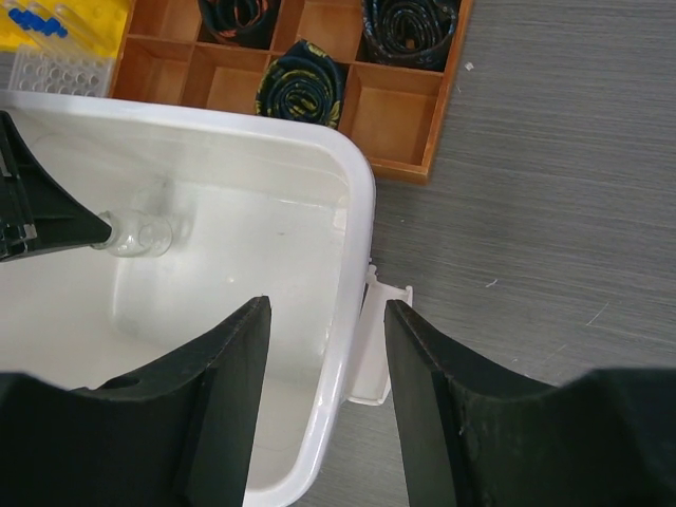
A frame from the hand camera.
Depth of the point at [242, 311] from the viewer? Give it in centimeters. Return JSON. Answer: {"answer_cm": 12.6}
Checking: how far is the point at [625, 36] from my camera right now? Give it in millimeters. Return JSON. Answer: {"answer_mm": 370}
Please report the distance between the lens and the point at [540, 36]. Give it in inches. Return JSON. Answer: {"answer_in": 15.2}
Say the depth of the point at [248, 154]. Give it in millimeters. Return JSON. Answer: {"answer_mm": 295}
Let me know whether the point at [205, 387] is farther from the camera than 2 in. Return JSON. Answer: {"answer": true}
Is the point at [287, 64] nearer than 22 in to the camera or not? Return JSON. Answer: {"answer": true}
